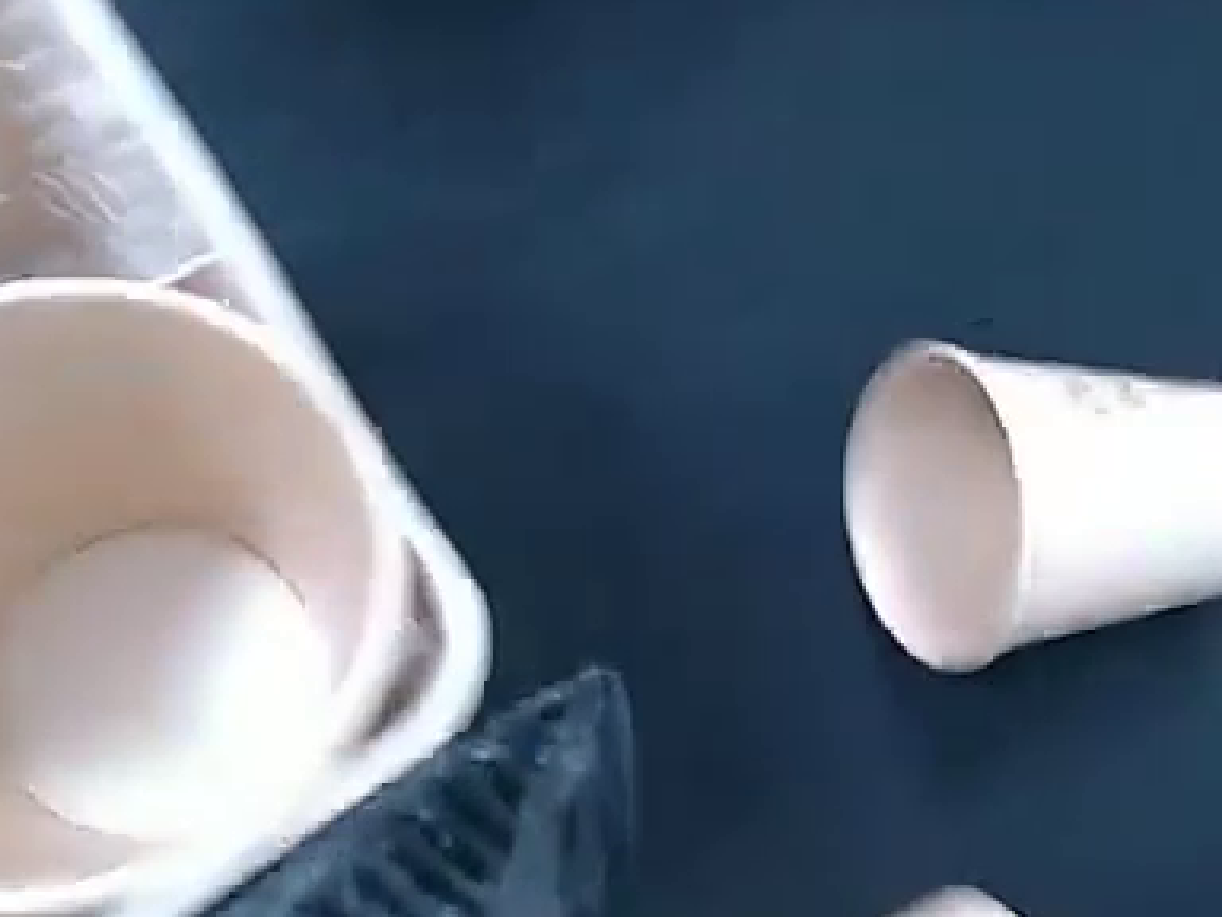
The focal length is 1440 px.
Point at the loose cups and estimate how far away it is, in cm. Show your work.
Pixel: (1077, 507)
Endpoints: (1048, 638), (1086, 370)
Size in the image = sqrt((1086 - 1048)^2 + (638 - 370)^2) = 271 px
Real size ≈ 6.4 cm
Depth = focal length * real size / size in the image = 1440 * 6.4 / 271 = 34.0 cm
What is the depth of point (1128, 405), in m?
0.342
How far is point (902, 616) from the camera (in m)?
0.364
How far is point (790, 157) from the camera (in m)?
0.383
